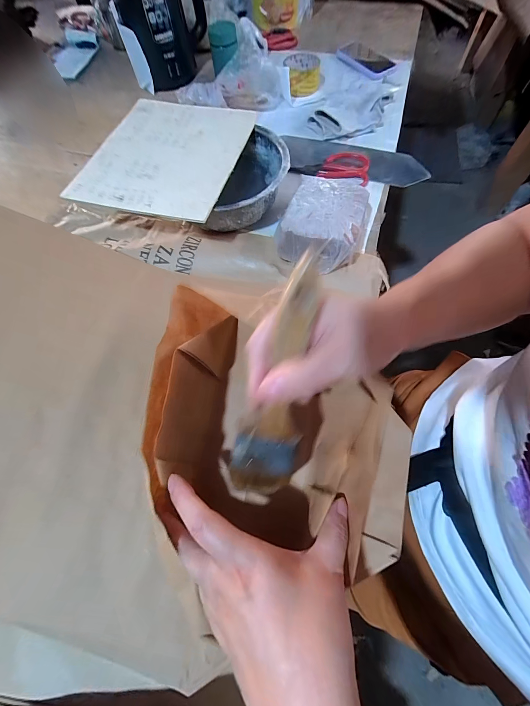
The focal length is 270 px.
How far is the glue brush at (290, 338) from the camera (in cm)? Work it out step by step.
Opposite edges: (309, 248), (261, 494)
Physical size across the view: about 16.1 cm
Size in the image = sqrt((309 - 261)^2 + (494 - 248)^2) = 251 px
Distance from the camera = focal length * physical size / size in the image = 270 * 16.1 / 251 = 17.3 cm
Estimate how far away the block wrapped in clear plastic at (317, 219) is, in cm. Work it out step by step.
Opposite edges: (323, 178), (323, 274)
Physical size across the view: about 15.4 cm
Size in the image = 274 - 178 = 96 px
Distance from the camera = focal length * physical size / size in the image = 270 * 15.4 / 96 = 43.3 cm
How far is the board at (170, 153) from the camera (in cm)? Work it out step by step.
Opposite edges: (61, 196), (254, 113)
Physical size across the view: about 34.7 cm
Size in the image = sqrt((254 - 61)^2 + (196 - 113)^2) = 210 px
Distance from the camera = focal length * physical size / size in the image = 270 * 34.7 / 210 = 44.6 cm
